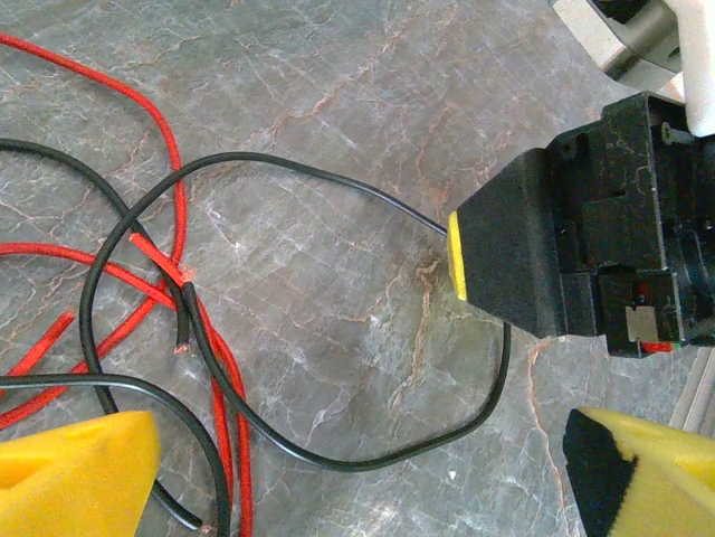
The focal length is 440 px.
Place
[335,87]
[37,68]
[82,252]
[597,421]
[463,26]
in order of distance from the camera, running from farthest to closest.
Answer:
[463,26] → [335,87] → [37,68] → [82,252] → [597,421]

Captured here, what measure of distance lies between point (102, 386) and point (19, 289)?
0.124 ft

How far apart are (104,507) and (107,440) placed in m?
0.012

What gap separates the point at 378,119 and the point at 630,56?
0.383 ft

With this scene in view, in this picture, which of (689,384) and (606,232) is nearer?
(606,232)

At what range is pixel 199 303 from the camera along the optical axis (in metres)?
0.139

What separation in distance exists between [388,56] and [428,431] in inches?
7.69

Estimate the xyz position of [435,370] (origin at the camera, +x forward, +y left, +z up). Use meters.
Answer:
(0.177, -0.033, -0.041)

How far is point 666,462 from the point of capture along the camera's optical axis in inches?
2.63

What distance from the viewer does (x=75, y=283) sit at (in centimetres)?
13.2

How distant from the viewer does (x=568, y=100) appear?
1.039 ft

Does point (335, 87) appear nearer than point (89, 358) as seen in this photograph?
No

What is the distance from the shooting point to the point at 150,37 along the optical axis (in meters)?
0.178

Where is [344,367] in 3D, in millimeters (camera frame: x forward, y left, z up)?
(161, 3, -36)

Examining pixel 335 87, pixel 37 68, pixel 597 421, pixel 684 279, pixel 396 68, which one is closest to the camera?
pixel 597 421

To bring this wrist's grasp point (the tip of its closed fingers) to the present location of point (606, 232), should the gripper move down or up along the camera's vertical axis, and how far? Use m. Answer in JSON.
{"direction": "up", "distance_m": 0.044}

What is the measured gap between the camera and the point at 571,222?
13.0cm

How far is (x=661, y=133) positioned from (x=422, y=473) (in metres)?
0.129

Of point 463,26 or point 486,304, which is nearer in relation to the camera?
point 486,304

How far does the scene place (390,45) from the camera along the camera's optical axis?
248 mm

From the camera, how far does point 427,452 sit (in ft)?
0.531

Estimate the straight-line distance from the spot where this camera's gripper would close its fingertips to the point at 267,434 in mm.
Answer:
49

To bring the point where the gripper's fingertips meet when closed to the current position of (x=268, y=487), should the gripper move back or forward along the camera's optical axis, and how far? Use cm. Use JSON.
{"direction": "forward", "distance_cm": 4.1}

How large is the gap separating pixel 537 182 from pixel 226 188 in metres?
0.110

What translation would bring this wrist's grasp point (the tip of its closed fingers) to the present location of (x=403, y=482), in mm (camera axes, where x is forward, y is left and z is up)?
(60, -17, -40)

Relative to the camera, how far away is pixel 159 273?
0.144 metres

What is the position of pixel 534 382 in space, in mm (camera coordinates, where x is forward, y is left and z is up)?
(198, -83, -51)
